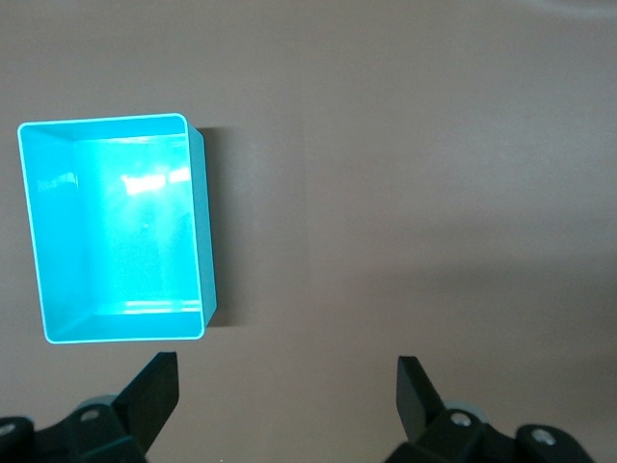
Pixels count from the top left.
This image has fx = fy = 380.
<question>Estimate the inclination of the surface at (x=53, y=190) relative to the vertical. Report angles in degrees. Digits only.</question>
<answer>5</answer>
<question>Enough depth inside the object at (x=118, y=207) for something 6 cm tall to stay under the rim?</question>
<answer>yes</answer>
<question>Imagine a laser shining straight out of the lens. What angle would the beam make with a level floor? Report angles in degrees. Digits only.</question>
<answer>84</answer>
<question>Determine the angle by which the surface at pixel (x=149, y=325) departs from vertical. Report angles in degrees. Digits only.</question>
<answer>6</answer>
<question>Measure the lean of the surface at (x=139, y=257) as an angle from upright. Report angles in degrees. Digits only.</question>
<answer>90</answer>
